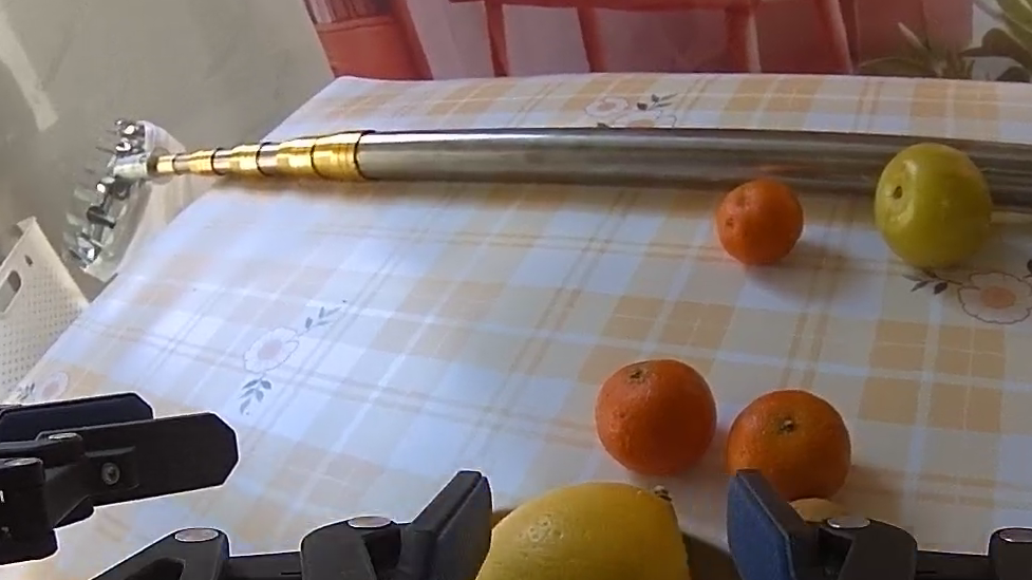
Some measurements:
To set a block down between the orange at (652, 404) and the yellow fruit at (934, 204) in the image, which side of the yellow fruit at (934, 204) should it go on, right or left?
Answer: Left.
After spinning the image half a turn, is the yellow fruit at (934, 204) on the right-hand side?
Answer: No.
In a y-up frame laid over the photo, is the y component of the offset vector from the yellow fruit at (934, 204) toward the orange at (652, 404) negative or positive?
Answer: Negative.
